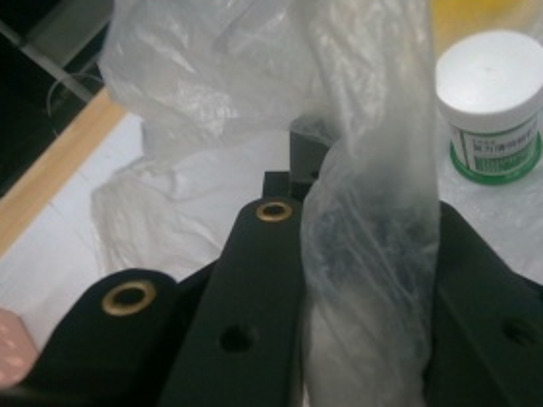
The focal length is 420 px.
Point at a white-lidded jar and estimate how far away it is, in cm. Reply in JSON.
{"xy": [491, 68], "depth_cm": 15.2}
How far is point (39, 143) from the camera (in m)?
1.574
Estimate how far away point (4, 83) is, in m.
1.365
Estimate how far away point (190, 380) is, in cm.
4.8
